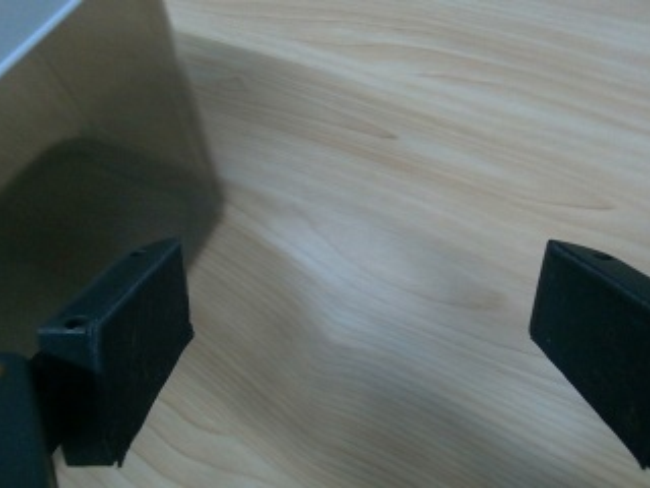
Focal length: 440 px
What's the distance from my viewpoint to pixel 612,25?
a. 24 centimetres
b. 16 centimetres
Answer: a. 24 centimetres
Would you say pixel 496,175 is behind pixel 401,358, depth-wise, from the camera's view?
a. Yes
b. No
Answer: a. Yes
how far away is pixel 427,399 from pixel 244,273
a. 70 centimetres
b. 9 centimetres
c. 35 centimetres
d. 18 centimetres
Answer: b. 9 centimetres
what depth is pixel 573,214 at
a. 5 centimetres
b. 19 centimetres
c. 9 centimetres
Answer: b. 19 centimetres
